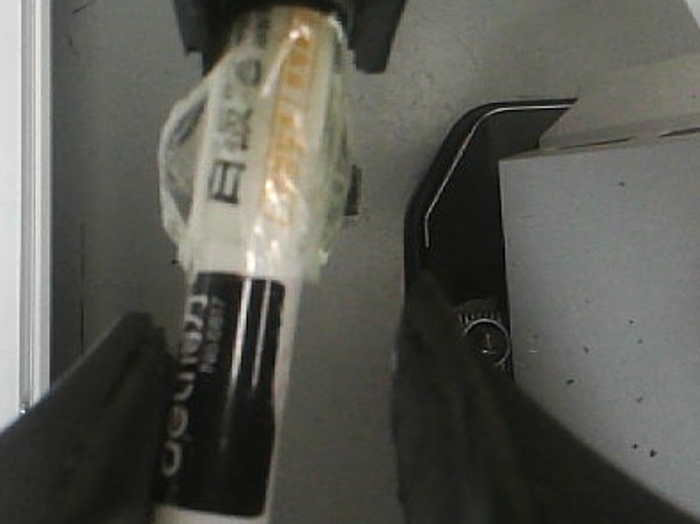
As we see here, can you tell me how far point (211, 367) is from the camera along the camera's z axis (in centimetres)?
10.7

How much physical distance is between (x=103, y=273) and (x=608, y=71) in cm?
69.3

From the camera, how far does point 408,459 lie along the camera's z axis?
0.112 meters

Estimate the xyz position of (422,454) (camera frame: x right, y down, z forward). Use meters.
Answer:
(0.008, 0.022, 0.106)

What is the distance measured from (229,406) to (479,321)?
0.838 meters

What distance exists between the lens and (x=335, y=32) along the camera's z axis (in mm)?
121

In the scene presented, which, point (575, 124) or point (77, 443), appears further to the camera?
point (575, 124)

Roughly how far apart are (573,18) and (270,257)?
1.103 metres

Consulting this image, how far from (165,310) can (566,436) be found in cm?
103.8

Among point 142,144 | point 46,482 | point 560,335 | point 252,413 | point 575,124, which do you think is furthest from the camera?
point 142,144

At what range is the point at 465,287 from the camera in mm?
978

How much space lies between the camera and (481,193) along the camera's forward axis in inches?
38.17

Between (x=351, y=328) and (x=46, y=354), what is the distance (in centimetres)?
69.6

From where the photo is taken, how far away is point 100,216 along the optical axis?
1.100 meters

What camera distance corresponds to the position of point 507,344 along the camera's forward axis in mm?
909

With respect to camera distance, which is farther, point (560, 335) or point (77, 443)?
point (560, 335)

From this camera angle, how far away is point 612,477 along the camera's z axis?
8.7 centimetres

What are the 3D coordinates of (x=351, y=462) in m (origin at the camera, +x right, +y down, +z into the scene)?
(0.001, 0.244, 1.097)

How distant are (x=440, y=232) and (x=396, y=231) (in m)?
0.119

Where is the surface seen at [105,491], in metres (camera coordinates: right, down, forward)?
(-0.024, 0.022, 0.085)

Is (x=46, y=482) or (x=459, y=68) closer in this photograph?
(x=46, y=482)

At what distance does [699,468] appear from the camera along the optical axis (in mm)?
631

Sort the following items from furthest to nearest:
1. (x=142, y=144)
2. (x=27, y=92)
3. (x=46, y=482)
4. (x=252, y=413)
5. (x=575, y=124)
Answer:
(x=142, y=144)
(x=575, y=124)
(x=27, y=92)
(x=252, y=413)
(x=46, y=482)
